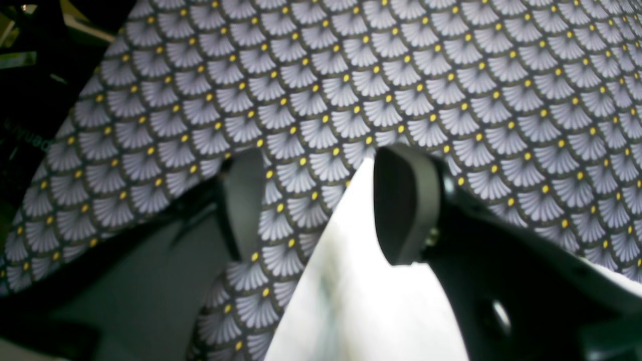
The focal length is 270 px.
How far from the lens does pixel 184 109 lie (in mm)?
233

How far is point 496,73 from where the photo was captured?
0.232 metres

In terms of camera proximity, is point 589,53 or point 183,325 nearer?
point 183,325

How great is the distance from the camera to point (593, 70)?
0.761 ft

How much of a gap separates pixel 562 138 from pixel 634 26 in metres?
0.137

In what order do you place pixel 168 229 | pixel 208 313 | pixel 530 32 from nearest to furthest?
pixel 168 229, pixel 208 313, pixel 530 32

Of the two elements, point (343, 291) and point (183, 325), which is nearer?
point (183, 325)

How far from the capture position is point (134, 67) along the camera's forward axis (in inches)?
9.53

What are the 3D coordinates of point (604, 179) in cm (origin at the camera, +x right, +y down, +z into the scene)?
(22.3, -0.3, 21.5)

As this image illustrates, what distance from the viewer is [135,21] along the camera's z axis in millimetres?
252

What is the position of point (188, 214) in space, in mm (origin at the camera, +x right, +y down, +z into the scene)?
(-37, 8, 72)

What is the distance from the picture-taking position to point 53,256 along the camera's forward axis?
21.0 centimetres

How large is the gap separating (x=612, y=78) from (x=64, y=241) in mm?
476

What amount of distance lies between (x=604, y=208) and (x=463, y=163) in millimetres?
114

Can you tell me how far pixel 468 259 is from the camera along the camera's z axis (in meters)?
0.072

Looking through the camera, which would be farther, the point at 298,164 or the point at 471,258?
the point at 298,164

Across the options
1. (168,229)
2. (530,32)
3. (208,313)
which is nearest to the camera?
(168,229)

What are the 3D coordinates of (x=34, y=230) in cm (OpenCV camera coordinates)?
(-23.5, 3.8, 21.5)

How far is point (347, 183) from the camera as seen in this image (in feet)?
0.713

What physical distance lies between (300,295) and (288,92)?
165 mm

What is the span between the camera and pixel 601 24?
0.786ft

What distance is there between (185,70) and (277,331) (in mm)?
229

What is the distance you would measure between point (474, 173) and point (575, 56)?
0.474 feet
